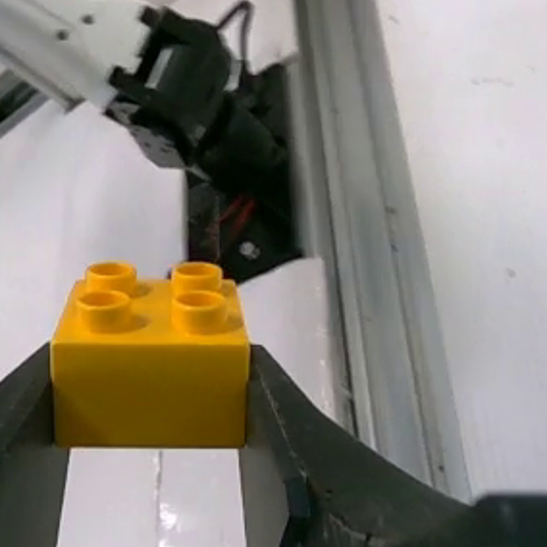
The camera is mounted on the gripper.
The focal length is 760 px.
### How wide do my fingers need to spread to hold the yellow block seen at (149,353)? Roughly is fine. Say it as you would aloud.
Three centimetres

